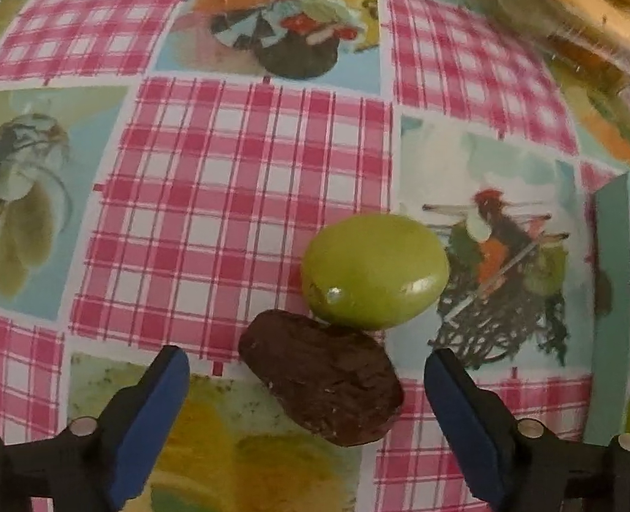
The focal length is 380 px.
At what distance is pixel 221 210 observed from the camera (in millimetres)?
145

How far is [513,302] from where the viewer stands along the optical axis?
15.4cm

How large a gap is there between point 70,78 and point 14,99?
3.8 cm

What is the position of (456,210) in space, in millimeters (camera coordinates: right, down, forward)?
(65, -20, 162)

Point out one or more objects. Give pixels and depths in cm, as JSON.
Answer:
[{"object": "green fruit", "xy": [375, 270], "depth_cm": 11.3}, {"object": "dark avocado", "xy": [321, 376], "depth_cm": 10.7}]

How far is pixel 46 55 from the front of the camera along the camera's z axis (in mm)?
153

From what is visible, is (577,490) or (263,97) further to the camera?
(263,97)

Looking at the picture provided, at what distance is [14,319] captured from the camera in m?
0.12

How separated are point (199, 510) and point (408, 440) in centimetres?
8.4

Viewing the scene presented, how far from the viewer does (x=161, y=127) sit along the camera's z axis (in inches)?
5.97

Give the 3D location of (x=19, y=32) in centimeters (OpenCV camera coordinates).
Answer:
(-19.2, -14.6, 15.5)

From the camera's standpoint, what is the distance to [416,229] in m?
0.12

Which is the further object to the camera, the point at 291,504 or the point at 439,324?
the point at 439,324

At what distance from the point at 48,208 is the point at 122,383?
0.08 meters

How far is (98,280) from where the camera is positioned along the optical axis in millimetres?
129

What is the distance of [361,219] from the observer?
118 millimetres

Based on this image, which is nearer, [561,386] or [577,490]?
[577,490]

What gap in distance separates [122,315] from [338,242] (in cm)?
8.5
